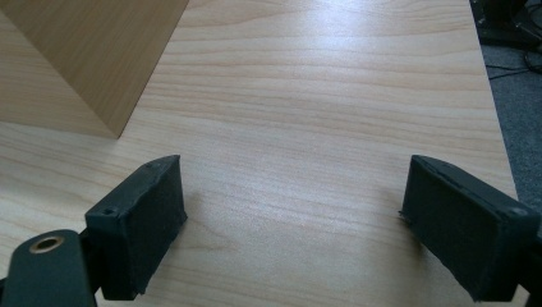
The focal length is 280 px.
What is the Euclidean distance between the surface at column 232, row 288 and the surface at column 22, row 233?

7.7 cm

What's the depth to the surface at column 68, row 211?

Close to 10.1 cm.

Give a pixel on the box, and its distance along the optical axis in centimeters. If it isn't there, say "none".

column 96, row 58, 9.9 cm

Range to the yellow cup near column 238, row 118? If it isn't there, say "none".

none

